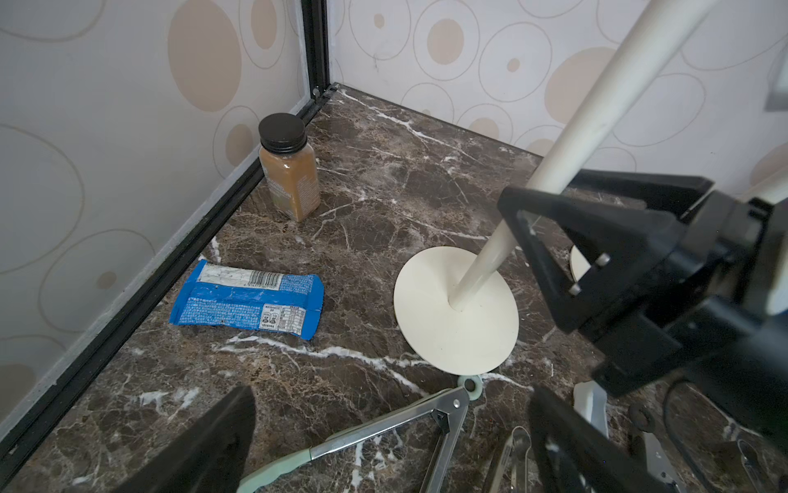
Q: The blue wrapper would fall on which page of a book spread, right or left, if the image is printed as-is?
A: left
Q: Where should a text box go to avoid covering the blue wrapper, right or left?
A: right
